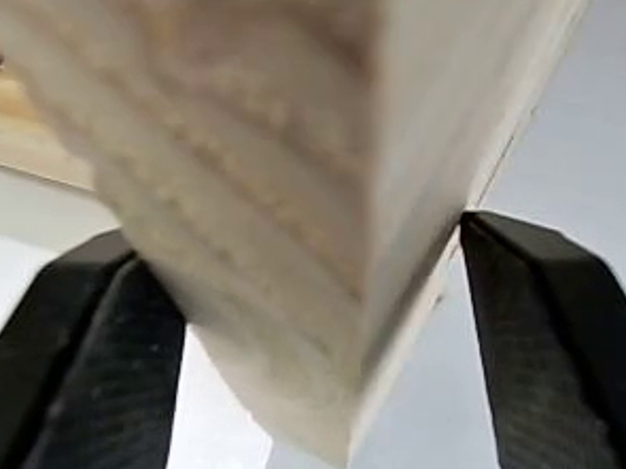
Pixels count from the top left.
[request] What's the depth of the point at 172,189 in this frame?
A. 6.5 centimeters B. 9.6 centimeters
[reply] A. 6.5 centimeters
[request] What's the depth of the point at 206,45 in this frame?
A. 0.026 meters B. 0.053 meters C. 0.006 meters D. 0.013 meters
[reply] B. 0.053 meters
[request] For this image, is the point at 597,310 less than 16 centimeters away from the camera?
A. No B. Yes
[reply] B. Yes
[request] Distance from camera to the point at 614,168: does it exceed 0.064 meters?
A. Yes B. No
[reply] A. Yes
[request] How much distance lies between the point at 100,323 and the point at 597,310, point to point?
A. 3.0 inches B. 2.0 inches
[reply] B. 2.0 inches
